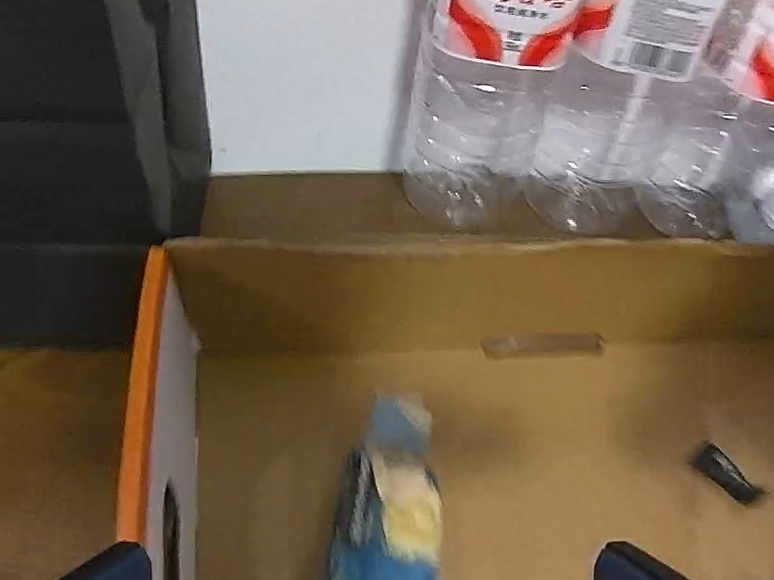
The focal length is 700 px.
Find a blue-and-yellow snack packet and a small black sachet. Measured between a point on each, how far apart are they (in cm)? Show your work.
Blue-and-yellow snack packet: at (384, 519), depth ≈ 24.6 cm
Small black sachet: at (727, 472), depth ≈ 28.3 cm
Difference in the image plane ≈ 15.5 cm
Depth difference = 28.3 - 24.6 = 3.7 cm
Distance = sqrt(difference in the image plane^2 + depth difference^2) = sqrt(15.5^2 + 3.7^2) = 15.9 cm
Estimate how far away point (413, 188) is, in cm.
35.4
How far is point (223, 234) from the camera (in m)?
0.346
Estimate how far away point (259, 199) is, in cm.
36.5
